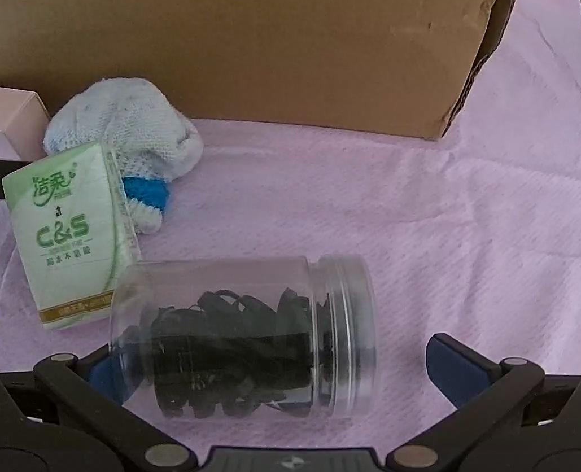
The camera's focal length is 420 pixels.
please estimate depth for pixel (52,249)
a) 0.019 meters
b) 0.138 meters
c) 0.071 meters
d) 0.037 meters
=> b
is the camera less than 0.47 meters away from pixel (472,193)
a) Yes
b) No
=> a
Give me the depth of pixel (521,43).
a) 0.260 meters
b) 0.471 meters
=> a
Pick the farther one: pixel (441,298) or pixel (448,391).
a) pixel (448,391)
b) pixel (441,298)
=> b
How far away does pixel (571,254) sit from the point where this was shot?
a) 0.091 meters
b) 0.047 meters
c) 0.025 meters
d) 0.174 meters
=> d
